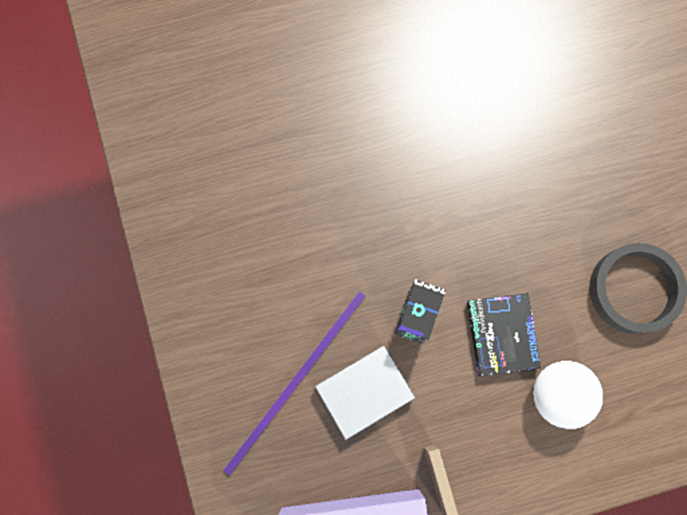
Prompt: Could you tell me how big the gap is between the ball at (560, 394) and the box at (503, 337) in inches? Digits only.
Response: 0.2

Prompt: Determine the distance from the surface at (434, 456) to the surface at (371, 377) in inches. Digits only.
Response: 4.0

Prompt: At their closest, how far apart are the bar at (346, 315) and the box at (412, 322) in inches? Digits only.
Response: 1.7

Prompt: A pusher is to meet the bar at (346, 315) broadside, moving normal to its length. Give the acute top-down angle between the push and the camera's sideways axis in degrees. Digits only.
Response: 39

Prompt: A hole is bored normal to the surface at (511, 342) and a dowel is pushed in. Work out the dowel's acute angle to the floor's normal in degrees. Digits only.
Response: 0

